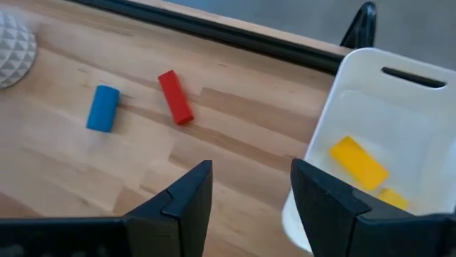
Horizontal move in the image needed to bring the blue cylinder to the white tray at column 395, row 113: right.
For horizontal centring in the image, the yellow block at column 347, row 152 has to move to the left.
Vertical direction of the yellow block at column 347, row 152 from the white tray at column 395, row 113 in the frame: down
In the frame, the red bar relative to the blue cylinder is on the right.
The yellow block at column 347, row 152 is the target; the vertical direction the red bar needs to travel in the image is down.
